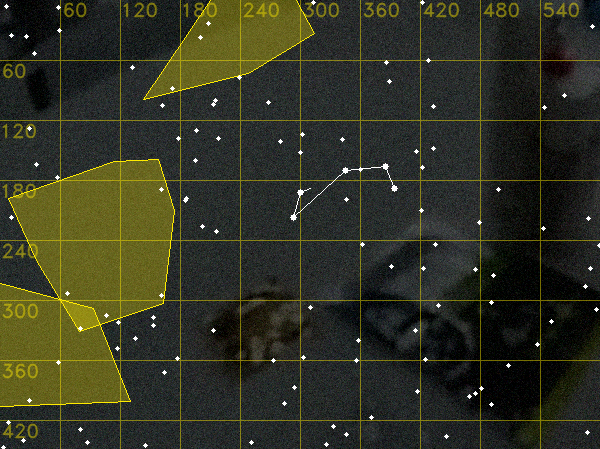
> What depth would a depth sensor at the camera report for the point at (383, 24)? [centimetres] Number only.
88.6
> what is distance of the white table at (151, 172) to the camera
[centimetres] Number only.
50.4
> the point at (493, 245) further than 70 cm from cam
No
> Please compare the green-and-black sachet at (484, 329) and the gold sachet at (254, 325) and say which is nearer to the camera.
green-and-black sachet
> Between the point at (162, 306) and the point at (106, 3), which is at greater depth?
point at (106, 3)
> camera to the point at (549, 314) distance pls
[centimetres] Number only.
23.8
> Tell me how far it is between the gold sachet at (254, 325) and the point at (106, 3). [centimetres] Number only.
519.2
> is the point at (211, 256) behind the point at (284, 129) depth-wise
No
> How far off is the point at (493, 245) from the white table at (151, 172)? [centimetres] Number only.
37.6
